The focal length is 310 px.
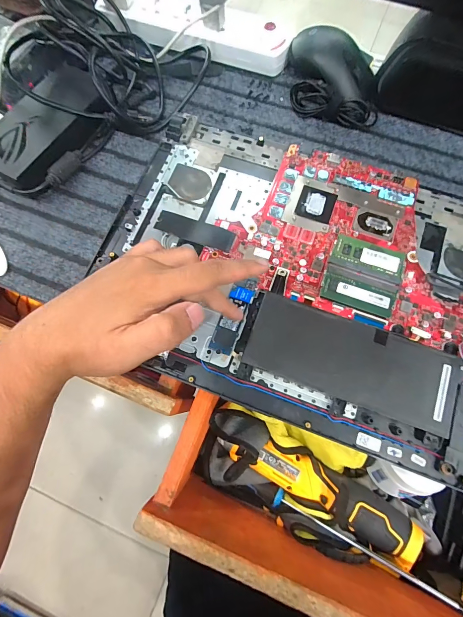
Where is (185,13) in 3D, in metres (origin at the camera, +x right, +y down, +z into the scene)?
(-0.060, -0.383, 0.400)

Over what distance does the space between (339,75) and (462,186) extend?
0.196 m

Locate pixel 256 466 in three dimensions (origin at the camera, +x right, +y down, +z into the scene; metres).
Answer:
(0.031, 0.193, 0.376)

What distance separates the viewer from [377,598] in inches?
11.62

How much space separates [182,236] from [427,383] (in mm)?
273

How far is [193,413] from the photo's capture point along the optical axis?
1.043 feet

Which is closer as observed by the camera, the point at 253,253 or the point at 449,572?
the point at 253,253

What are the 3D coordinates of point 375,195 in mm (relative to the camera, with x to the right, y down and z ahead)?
(154, -121, 330)

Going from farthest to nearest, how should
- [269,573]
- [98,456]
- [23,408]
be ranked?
[98,456]
[269,573]
[23,408]

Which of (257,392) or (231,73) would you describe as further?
(231,73)

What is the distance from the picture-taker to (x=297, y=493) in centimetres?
36.5

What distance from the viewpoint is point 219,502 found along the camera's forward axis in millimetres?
370

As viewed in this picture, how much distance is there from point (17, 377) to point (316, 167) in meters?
0.339

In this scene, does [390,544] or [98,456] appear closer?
[390,544]

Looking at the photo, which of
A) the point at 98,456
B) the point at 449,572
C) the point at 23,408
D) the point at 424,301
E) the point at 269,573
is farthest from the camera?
the point at 98,456

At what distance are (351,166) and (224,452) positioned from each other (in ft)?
1.220

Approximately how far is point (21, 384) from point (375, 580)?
389 mm

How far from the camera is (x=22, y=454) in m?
0.223

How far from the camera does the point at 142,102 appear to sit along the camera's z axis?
394 mm

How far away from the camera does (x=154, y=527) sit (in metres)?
0.272

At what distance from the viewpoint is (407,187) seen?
333 mm

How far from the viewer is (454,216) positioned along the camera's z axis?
1.081 ft

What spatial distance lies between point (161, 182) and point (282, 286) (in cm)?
18.3
